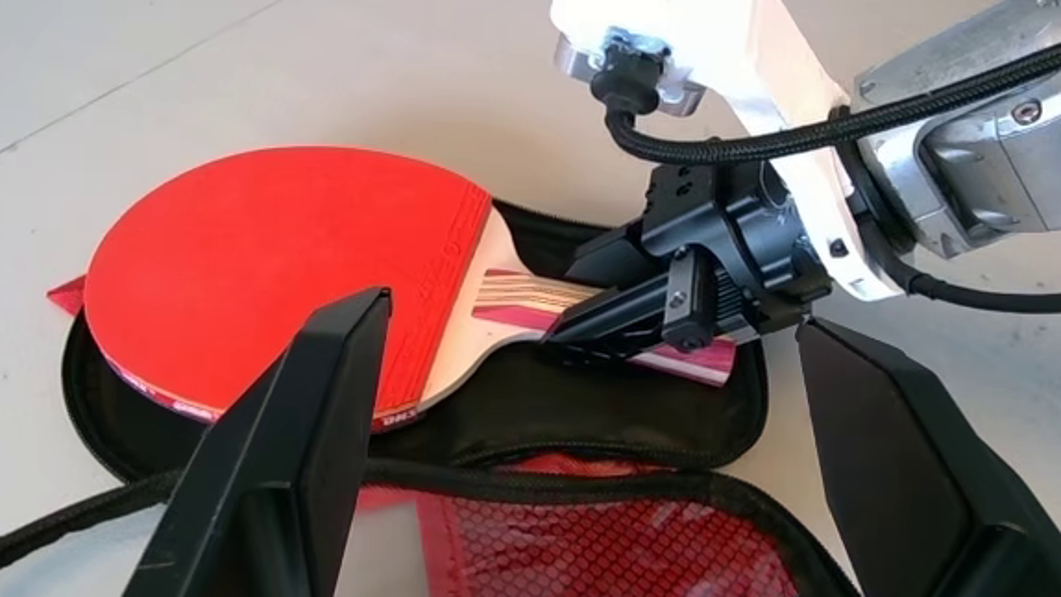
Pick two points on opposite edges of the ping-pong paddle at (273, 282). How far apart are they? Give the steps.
Actual size ≈ 18.7 cm
Opposite edges: (88, 273), (579, 299)
Size in pixels = √((579 − 88)² + (299 − 273)²) = 492 px
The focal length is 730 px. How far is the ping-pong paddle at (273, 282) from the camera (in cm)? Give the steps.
Distance = focal length × actual size ÷ size in pixels = 730 × 18.7 ÷ 492 = 27.7 cm
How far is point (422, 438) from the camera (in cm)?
27.1
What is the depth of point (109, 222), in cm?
34.8
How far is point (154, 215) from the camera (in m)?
0.295
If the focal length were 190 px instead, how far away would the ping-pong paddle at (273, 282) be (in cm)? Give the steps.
Distance = focal length × actual size ÷ size in pixels = 190 × 18.7 ÷ 492 = 7.2 cm
